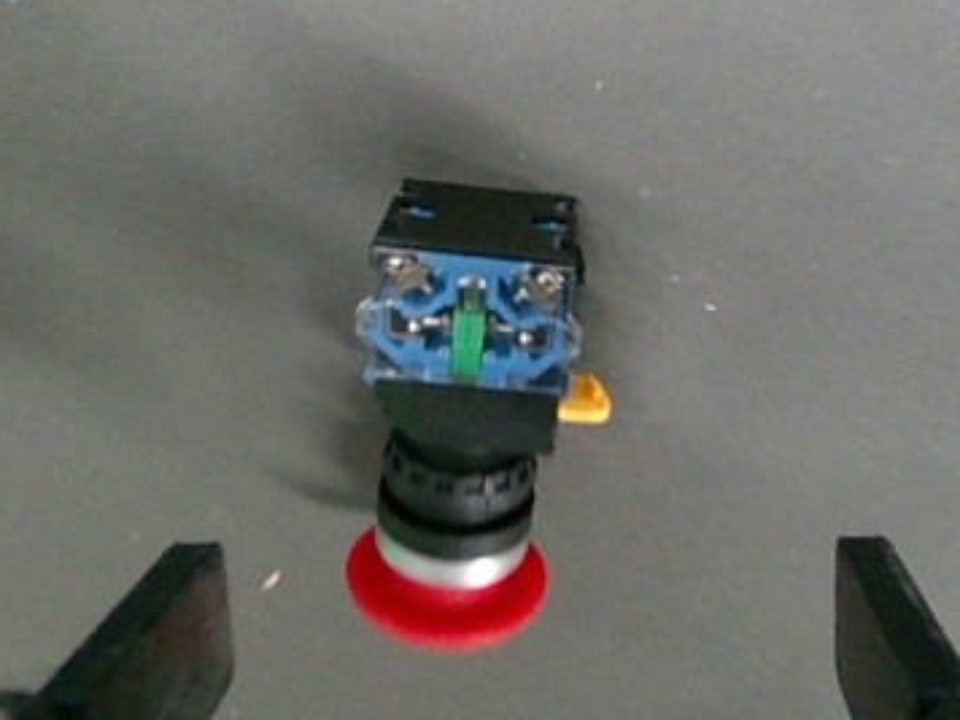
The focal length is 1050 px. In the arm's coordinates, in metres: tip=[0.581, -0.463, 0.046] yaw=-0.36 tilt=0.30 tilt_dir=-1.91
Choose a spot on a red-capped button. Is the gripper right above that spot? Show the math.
Red-capped button: at (465, 403)
Where the gripper would land: (544, 482)
Gap right in the picture: about -0.012 m
Gap up in the picture: about 0.023 m
Picture right, in the arm's axes = (cos(yaw), sin(yaw)) = (cos(-0.36), sin(-0.36)) = (0.936, -0.352)
Picture up, in the arm's axes = (-sin(yaw), cos(yaw)) = (0.352, 0.936)
Move = gap right * picture right + gap up * picture up = -0.012 * (0.936, -0.352) + 0.023 * (0.352, 0.936) = (-0.003, 0.026) m
Goal = tip + move = (0.581, -0.463) + (-0.003, 0.026) = (0.578, -0.437) m
Length of the move = sqrt((-0.003)^2 + 0.026^2) = 0.026 m
Lined up (within 0.02 m)? 0.026 >= 0.02, so no
